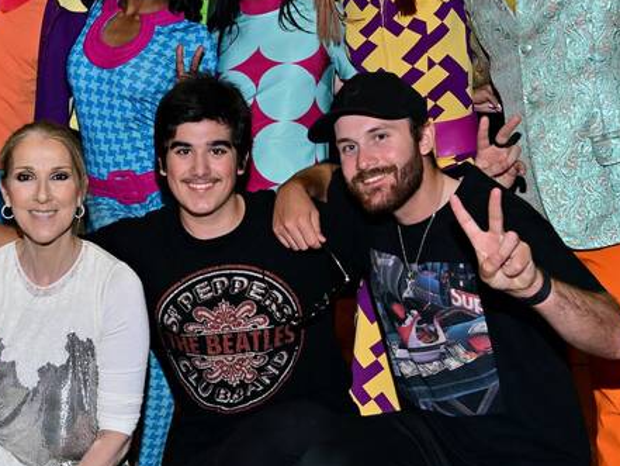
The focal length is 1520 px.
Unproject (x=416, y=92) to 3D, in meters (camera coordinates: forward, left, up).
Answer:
(3.25, -0.22, 0.30)

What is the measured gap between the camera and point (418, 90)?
3522 mm

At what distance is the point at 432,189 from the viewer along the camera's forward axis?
120 inches

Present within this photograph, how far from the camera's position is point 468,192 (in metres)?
3.04

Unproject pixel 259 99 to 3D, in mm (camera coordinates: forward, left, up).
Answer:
(3611, 120, 318)

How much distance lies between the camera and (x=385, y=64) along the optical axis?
3534mm

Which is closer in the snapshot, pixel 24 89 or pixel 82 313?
pixel 82 313

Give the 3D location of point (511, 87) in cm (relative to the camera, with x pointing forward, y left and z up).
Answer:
(327, -42, 31)

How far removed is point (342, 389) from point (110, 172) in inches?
30.6

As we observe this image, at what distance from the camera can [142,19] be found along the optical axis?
3655mm

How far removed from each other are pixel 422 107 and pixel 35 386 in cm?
97

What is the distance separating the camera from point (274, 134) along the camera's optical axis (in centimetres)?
361

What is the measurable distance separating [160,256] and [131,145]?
464mm

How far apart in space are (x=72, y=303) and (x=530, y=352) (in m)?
0.92

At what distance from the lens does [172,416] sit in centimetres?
354

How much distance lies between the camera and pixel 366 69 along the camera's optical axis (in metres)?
3.55

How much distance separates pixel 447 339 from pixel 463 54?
2.63 feet

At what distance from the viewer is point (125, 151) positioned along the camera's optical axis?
11.9ft

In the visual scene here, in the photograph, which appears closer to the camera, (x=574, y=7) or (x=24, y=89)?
(x=574, y=7)

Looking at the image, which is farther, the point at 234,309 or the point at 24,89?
the point at 24,89

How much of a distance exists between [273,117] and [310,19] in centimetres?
26
